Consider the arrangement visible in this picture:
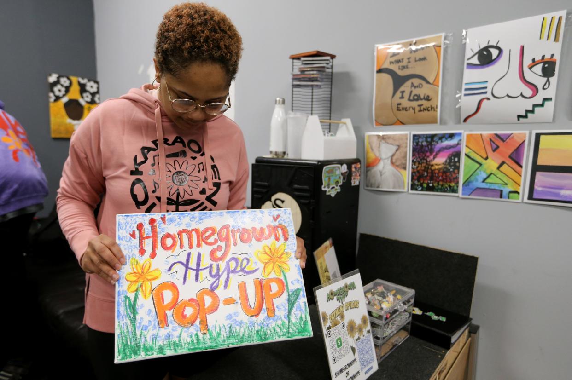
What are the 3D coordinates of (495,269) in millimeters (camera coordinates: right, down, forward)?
(812, 310, 1315)

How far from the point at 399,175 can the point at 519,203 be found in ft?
1.47

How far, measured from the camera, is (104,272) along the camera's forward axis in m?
0.73

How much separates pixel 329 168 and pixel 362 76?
0.54 metres

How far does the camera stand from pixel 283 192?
137 cm

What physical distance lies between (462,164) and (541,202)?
29 cm

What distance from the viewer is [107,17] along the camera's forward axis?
2.91 meters

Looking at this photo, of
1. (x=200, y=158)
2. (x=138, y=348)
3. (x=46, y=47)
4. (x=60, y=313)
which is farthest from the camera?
(x=46, y=47)

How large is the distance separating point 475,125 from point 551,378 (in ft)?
3.17

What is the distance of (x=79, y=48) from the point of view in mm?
2973

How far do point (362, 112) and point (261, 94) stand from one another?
2.12ft

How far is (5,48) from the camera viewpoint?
8.31ft

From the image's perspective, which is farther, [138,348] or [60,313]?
[60,313]

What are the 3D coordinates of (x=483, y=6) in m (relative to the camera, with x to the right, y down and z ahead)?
(0.72, -0.67, 1.24)

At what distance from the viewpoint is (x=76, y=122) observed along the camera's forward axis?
2.94 meters

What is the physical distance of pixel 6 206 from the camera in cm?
159

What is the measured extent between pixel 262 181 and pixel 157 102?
642mm

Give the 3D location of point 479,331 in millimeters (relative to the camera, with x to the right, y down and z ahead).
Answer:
(782, 574, 1369)

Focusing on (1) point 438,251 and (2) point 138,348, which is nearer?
(2) point 138,348

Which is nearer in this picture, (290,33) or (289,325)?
(289,325)

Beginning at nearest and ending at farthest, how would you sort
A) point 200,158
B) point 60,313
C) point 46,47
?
point 200,158 < point 60,313 < point 46,47

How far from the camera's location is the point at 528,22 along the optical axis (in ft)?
3.79

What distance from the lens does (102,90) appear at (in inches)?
122
